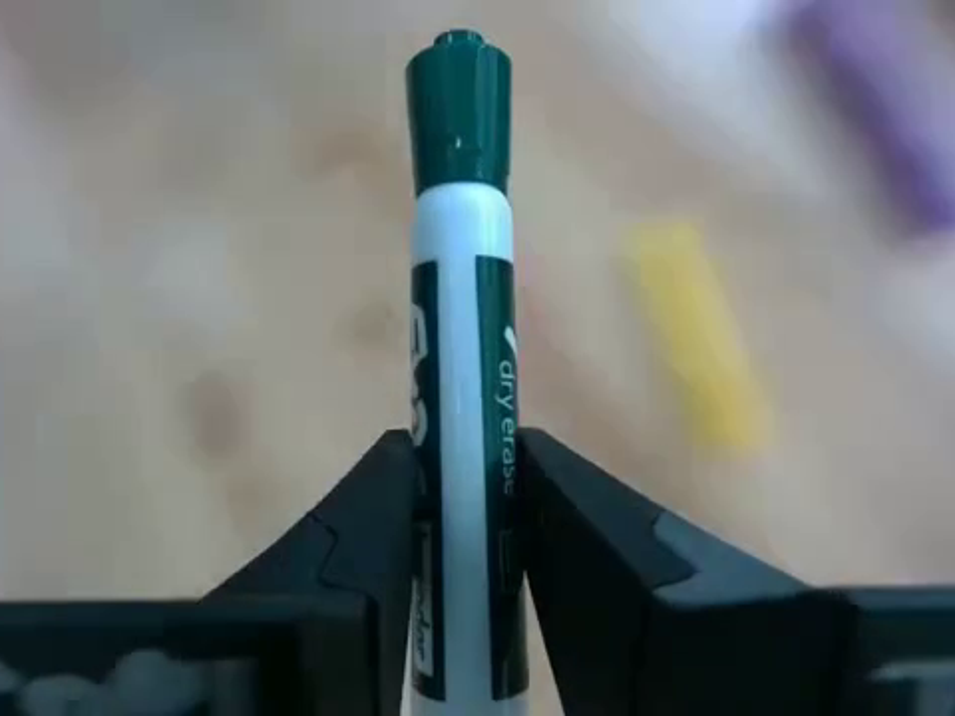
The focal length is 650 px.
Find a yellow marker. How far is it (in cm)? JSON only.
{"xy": [671, 269], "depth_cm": 22.7}
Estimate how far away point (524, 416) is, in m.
0.215
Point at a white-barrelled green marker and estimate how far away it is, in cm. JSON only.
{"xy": [468, 569], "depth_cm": 9.0}
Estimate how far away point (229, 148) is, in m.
0.261
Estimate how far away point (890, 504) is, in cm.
19.6
